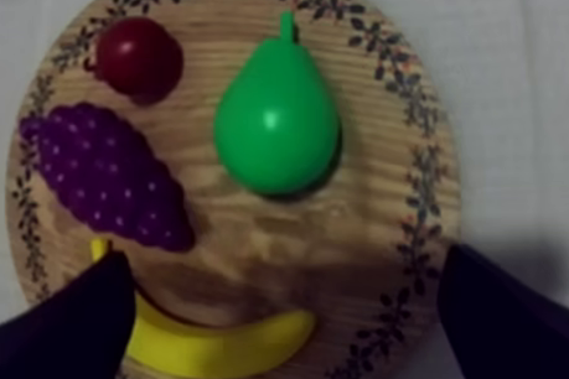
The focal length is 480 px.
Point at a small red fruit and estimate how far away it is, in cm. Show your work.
Position in the image: (139, 55)
Edges: (117, 91), (160, 26)
Span in the image = √((160 − 117)² + (91 − 26)²) = 78 px
True span ≈ 4.9 cm
Distance from the camera = focal length × true span / span in the image = 480 × 4.9 / 78 = 30.2 cm
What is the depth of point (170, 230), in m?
0.283
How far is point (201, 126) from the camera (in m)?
0.308
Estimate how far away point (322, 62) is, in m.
0.281
